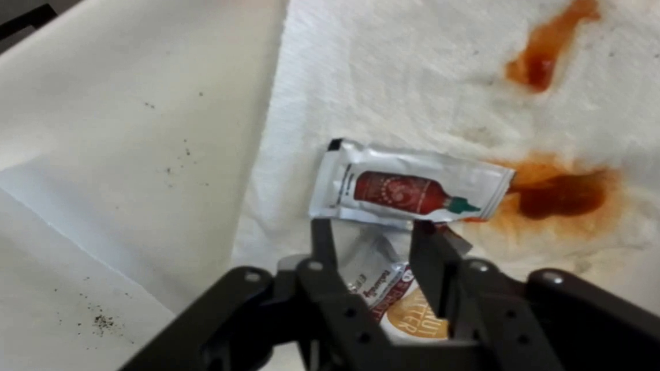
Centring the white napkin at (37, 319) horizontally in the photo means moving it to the right.
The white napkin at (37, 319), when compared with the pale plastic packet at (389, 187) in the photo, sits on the left.
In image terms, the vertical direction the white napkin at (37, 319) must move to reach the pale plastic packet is up.
